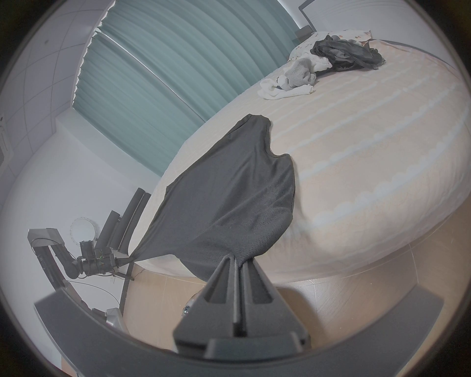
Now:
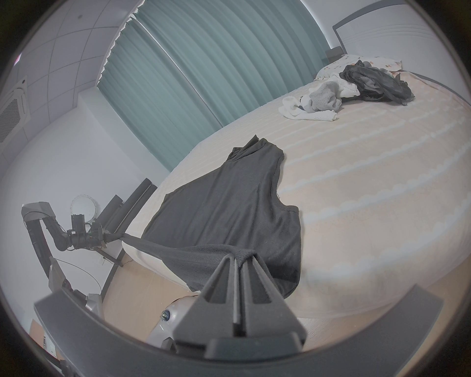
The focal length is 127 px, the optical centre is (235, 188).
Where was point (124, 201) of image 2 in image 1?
[121, 215]
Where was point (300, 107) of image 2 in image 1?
[278, 87]
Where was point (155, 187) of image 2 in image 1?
[149, 194]
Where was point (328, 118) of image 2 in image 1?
[305, 92]
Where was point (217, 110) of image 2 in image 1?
[197, 106]
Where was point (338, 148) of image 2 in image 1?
[318, 114]
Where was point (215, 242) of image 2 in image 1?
[222, 217]
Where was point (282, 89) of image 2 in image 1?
[258, 76]
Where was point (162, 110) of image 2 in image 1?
[142, 117]
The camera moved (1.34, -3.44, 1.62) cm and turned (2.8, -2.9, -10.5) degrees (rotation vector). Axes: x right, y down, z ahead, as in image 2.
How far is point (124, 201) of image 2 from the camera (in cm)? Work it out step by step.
In image 1: (121, 215)
Lens distortion: too large to triangulate
Estimated depth ≈ 180.3 cm
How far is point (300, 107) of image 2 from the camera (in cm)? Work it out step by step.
In image 1: (278, 87)
Lens distortion: too large to triangulate
Estimated depth ≈ 41.5 cm
